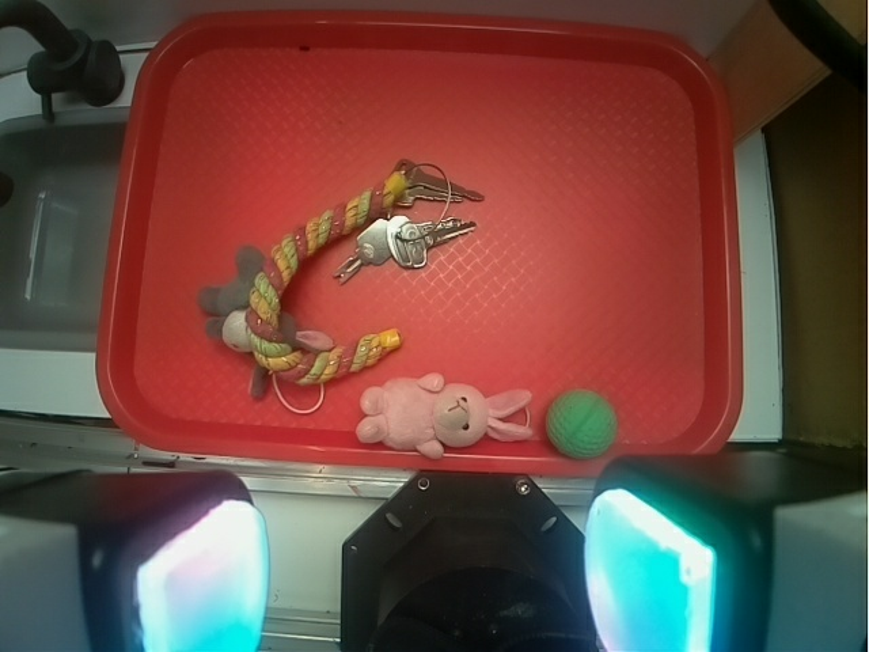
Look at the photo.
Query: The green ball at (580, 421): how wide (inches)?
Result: 1.6 inches
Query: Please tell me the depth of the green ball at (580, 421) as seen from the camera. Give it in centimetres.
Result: 26.1 centimetres
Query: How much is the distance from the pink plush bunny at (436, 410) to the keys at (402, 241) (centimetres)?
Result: 11.2 centimetres
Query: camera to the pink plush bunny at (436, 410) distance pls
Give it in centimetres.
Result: 26.6 centimetres
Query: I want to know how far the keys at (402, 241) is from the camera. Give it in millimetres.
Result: 294 millimetres
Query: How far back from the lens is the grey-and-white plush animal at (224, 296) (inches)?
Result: 10.5 inches
